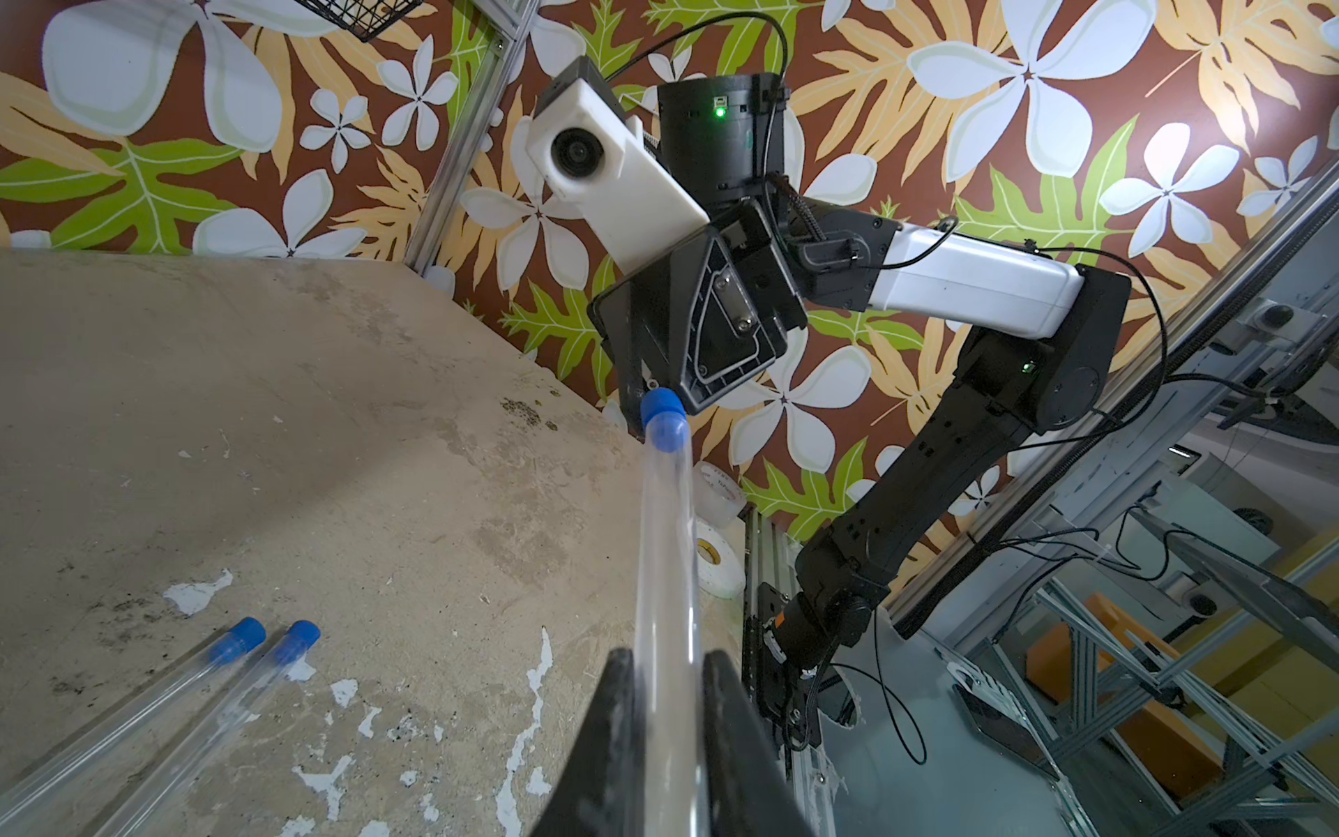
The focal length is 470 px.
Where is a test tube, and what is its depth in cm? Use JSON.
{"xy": [667, 655], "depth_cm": 7.9}
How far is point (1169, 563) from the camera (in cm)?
67.7
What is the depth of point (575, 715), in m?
0.35
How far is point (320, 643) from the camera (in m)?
0.28
